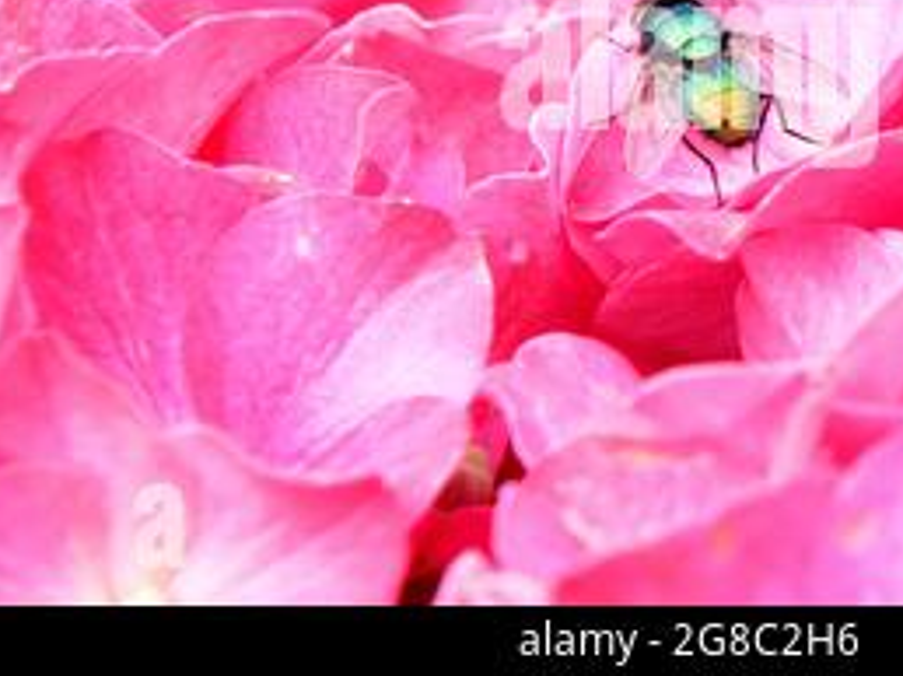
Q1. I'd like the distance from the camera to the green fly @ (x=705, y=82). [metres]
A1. 0.27 m

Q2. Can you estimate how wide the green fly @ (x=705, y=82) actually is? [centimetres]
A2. 1 cm

